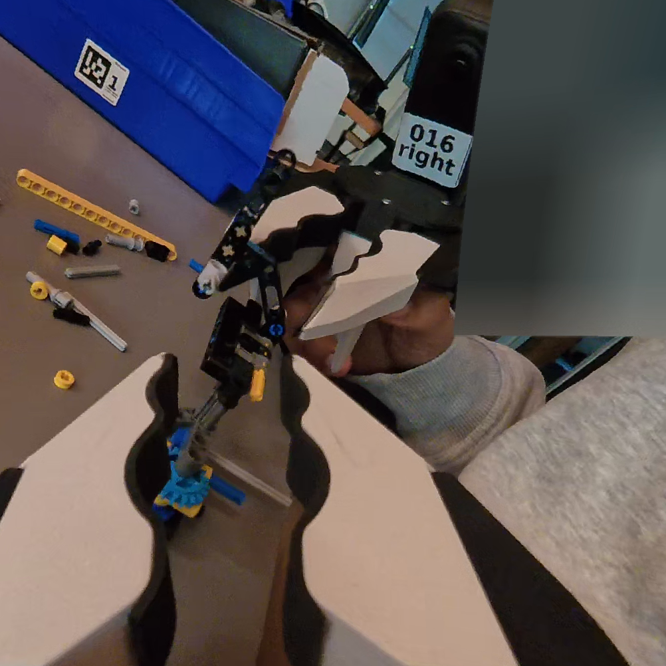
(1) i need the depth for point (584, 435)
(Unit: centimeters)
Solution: Approximately 28.4 centimeters
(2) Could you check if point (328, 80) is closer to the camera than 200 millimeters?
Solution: No
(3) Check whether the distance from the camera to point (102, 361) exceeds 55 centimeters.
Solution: No
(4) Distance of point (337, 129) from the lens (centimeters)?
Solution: Approximately 210.8 centimeters
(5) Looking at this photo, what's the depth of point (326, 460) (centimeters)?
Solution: Approximately 9.7 centimeters
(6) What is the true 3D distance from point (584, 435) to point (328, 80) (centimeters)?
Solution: Approximately 36.3 centimeters
